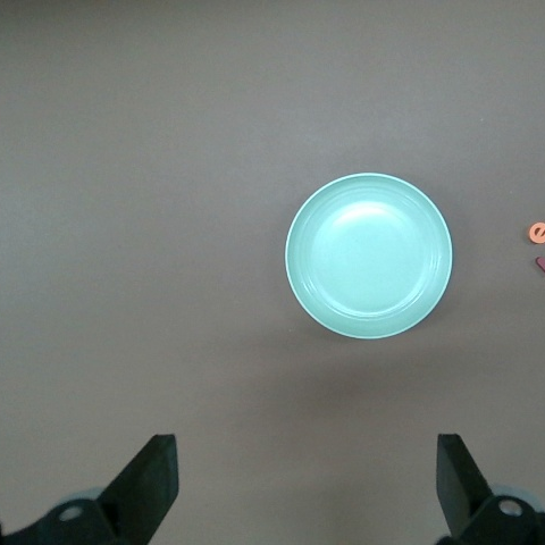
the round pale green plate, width ~7.7 inches
